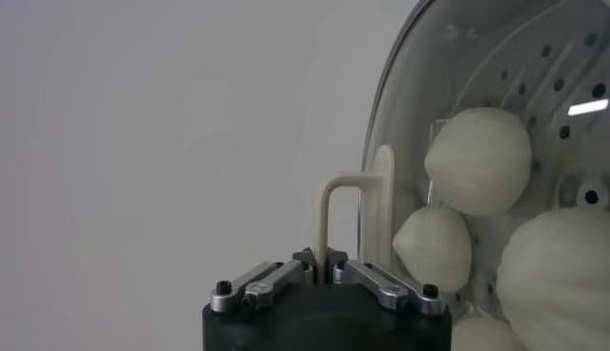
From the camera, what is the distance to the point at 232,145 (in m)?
0.484

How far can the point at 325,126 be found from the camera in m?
0.490

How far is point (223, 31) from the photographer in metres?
0.483

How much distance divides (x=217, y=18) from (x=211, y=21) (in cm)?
1.1

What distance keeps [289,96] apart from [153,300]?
0.375 m

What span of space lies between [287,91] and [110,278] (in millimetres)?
394

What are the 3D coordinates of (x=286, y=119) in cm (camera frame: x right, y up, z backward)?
(-3.1, 8.9, -48.7)

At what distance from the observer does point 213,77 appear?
48.3 cm

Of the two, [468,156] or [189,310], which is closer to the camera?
[468,156]

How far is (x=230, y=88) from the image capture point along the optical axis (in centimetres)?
48.4

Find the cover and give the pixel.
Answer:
(448,56)

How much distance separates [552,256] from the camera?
129 mm

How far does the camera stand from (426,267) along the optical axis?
242 mm

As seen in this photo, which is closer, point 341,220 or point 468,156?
point 468,156

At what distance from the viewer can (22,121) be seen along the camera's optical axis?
18.65 inches

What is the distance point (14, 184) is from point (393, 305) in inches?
23.11

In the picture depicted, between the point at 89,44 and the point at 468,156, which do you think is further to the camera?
the point at 89,44

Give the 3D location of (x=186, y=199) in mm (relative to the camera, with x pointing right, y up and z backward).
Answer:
(-185, -35, -481)
